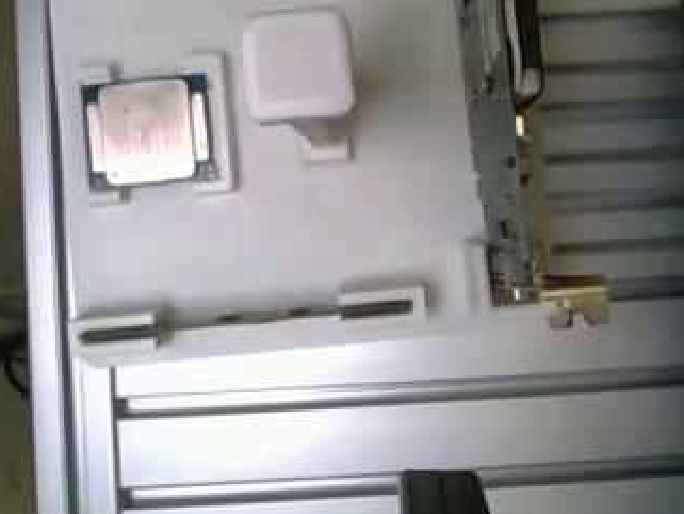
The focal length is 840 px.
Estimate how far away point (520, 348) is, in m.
0.369
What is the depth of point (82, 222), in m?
0.361
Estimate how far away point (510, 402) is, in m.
0.368
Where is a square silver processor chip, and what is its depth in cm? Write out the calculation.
Location: (145, 126)
Opposite edges: (87, 138), (206, 126)
Size in pixels = sqrt((206 - 87)^2 + (138 - 126)^2) = 120 px
Actual size ≈ 5.0 cm
Depth = focal length * actual size / size in pixels = 840 * 5.0 / 120 = 35.0 cm
